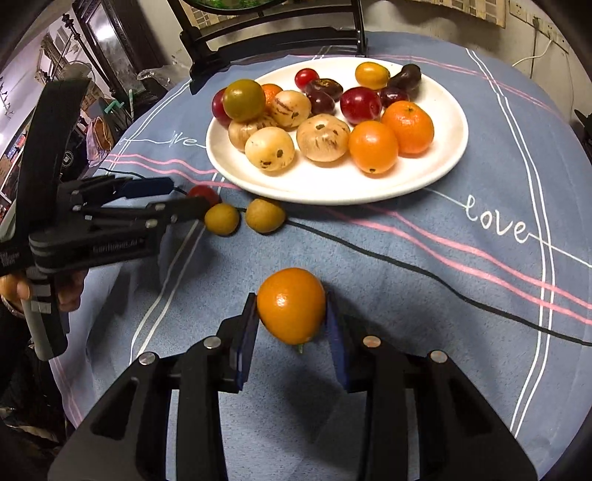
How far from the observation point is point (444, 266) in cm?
12.4

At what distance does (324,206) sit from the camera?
6.58 inches

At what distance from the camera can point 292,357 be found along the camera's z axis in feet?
0.419

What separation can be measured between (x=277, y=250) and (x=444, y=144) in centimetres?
16.3

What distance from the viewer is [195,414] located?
0.044m

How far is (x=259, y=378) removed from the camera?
0.126 meters

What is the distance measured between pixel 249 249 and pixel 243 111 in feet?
0.379

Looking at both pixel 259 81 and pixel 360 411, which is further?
pixel 259 81

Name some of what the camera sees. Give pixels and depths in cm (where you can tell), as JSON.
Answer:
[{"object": "red fruit", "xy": [205, 191]}, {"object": "dark wooden chair", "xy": [273, 33]}, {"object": "white plate", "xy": [333, 192]}, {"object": "orange fruit", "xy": [291, 305], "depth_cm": 10.2}]

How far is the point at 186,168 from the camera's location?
0.228 metres

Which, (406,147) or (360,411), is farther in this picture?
(406,147)

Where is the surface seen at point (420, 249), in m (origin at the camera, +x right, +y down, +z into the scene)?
(0.082, 0.005, 0.130)

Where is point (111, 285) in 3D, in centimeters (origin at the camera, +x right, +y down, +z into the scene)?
(-19.9, 4.8, 18.8)

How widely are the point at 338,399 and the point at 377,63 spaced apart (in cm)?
34.9

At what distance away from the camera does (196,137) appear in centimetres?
25.9

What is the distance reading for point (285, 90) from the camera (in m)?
0.181

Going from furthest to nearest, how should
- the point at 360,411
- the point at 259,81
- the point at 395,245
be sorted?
the point at 259,81
the point at 395,245
the point at 360,411

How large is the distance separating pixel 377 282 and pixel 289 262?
6.1 cm
